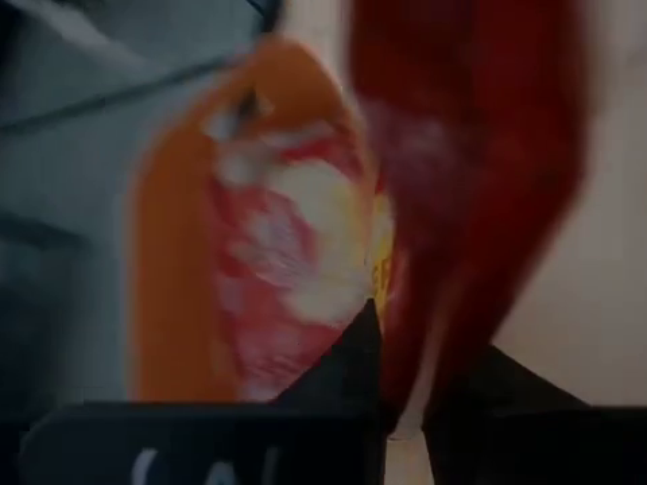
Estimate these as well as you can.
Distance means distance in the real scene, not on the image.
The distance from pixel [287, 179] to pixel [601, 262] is 19.6 cm.
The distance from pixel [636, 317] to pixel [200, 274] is 25.3 cm.
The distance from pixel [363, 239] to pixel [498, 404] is 19.0 cm.
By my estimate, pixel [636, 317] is 22.2 cm from the camera.
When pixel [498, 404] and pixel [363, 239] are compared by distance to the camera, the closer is pixel [498, 404].
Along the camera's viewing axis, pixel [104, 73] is 286.7 cm out.
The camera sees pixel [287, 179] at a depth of 27.8 cm.
